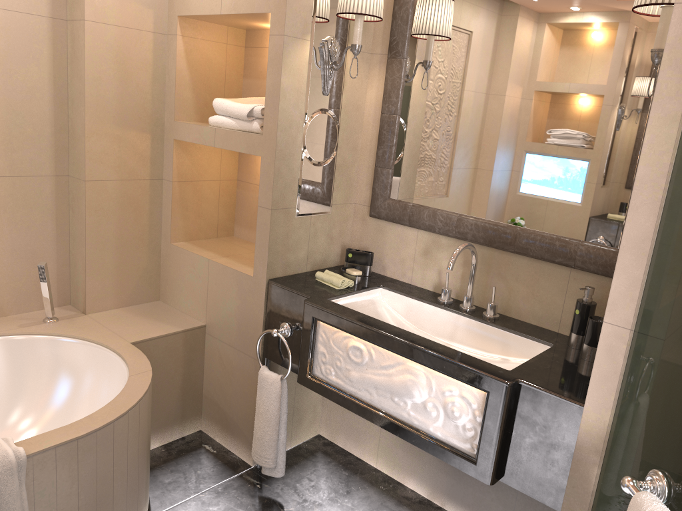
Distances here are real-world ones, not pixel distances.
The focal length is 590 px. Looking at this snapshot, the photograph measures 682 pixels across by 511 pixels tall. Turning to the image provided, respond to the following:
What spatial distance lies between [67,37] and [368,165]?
136 centimetres

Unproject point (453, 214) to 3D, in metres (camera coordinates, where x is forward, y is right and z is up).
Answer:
(2.28, 0.44, 0.16)

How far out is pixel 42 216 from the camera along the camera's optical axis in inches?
100

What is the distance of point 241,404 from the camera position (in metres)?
2.56

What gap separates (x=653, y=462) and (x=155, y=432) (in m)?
2.20

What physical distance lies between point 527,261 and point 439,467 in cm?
93

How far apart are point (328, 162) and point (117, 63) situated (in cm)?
98

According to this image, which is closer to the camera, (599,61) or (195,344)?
(599,61)

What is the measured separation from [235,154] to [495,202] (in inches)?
54.2

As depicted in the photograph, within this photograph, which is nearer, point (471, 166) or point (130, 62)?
point (471, 166)

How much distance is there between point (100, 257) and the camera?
8.60 ft

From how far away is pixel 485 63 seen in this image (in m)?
2.14

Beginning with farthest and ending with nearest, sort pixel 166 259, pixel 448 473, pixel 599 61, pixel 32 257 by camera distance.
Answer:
1. pixel 166 259
2. pixel 32 257
3. pixel 448 473
4. pixel 599 61

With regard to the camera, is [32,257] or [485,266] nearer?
[485,266]

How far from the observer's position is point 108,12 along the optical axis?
2.40 meters

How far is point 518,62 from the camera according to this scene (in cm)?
205

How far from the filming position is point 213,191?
290 cm

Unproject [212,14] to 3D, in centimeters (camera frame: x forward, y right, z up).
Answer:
(238, -52, 97)

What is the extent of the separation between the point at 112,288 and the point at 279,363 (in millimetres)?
914

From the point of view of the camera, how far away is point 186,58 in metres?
2.62

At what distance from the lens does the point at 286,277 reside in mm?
2406

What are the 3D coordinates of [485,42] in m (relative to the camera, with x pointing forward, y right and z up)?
(2.13, 0.52, 0.77)

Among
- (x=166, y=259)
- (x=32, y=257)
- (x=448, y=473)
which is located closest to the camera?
(x=448, y=473)
